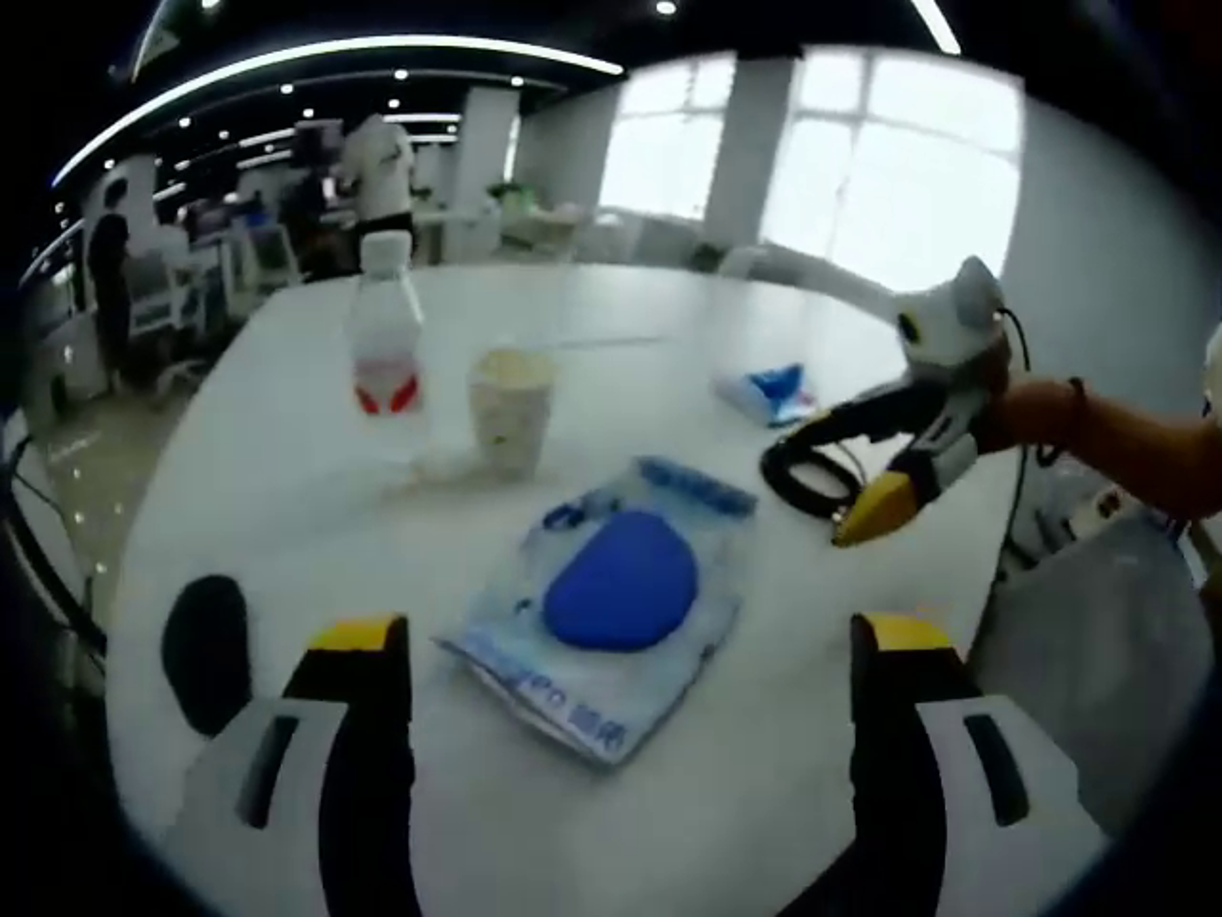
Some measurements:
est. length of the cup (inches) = 3.7
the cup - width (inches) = 2.2
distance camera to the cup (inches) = 10.1
